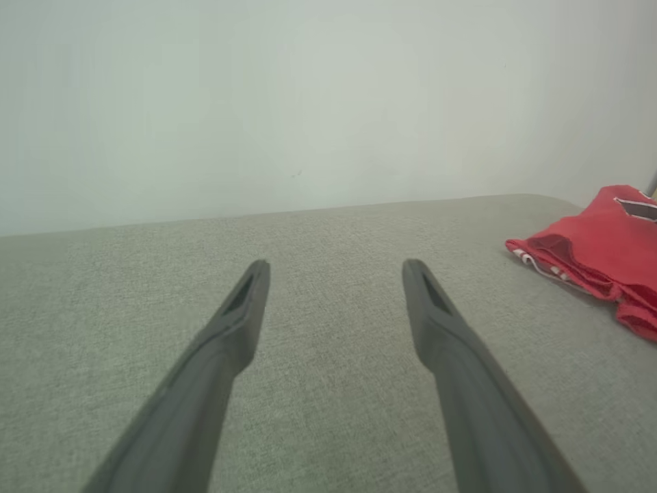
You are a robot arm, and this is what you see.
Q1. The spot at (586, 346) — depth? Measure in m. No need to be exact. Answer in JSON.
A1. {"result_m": 0.22}

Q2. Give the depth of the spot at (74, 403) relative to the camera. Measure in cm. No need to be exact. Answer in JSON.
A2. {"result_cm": 15}

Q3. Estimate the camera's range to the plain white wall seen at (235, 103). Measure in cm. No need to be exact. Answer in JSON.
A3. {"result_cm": 46}

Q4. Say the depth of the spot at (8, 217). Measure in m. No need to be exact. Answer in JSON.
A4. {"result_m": 0.40}

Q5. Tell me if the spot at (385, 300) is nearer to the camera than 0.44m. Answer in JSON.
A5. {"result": true}

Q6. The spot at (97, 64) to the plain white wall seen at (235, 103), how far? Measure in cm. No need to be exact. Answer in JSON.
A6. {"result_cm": 16}

